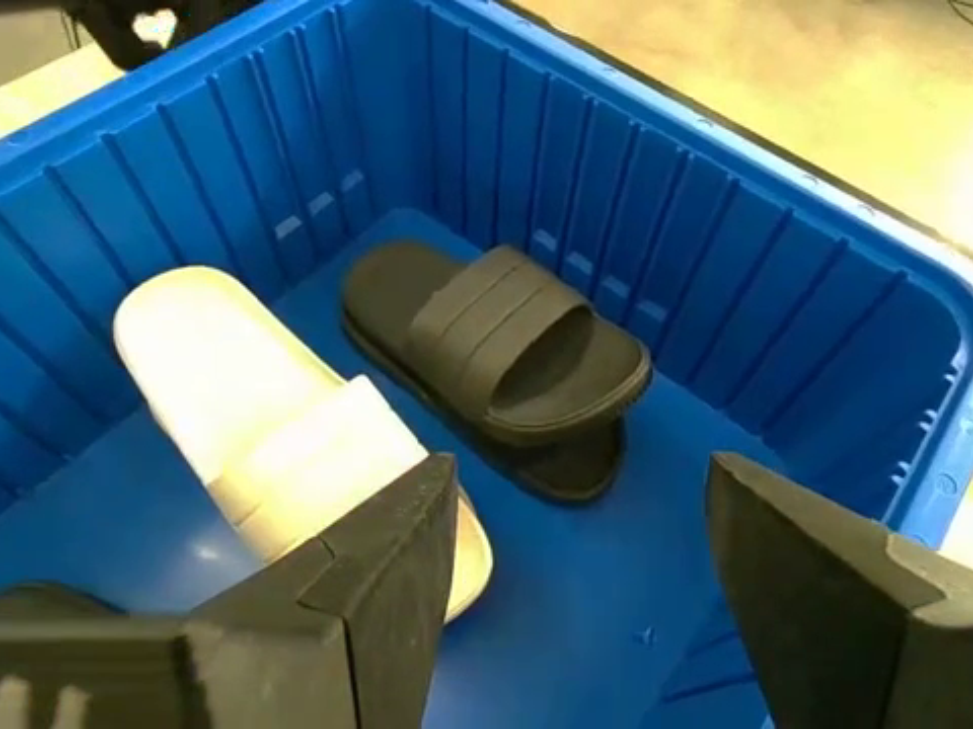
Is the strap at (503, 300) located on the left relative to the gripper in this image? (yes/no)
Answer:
yes
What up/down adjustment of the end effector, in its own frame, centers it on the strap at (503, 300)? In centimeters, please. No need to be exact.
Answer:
down: 4 cm
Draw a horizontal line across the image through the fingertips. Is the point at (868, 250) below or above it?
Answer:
above
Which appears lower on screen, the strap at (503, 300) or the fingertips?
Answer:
the fingertips
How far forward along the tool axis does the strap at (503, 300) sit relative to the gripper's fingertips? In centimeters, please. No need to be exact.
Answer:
about 25 cm
